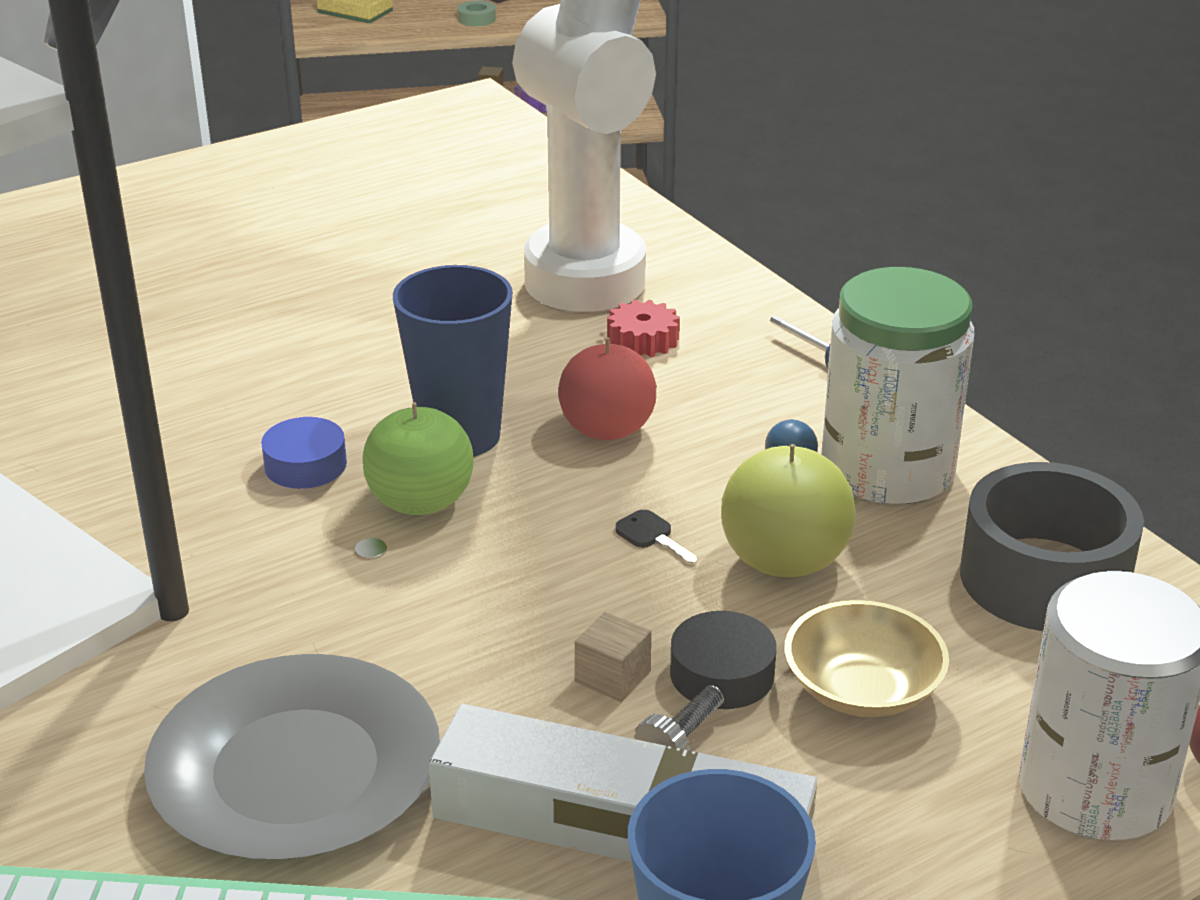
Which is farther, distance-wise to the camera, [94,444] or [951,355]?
[94,444]

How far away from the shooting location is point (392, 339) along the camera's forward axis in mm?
1239

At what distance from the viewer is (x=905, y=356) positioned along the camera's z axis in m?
1.016

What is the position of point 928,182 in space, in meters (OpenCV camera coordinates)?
(0.566, -0.461, 3.112)

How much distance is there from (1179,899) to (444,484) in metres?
0.454

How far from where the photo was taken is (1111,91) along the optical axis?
11.278ft

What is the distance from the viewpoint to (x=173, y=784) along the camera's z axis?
2.852 feet

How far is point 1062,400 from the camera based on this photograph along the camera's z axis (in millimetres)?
2536

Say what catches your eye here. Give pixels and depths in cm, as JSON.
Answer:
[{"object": "block", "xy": [612, 656], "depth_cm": 92.1}]

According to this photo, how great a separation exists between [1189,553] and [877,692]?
143.5 cm

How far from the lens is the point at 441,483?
1.039 meters

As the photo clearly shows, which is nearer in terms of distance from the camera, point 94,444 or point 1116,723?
point 1116,723

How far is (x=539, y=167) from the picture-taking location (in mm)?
1465

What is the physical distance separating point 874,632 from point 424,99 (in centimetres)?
79.5

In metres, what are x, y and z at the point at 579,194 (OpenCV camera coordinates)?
(-0.014, -0.174, 1.232)

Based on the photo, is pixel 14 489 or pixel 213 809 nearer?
pixel 213 809

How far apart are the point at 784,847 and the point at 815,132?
2.646 metres

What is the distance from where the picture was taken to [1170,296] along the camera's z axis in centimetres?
278.1
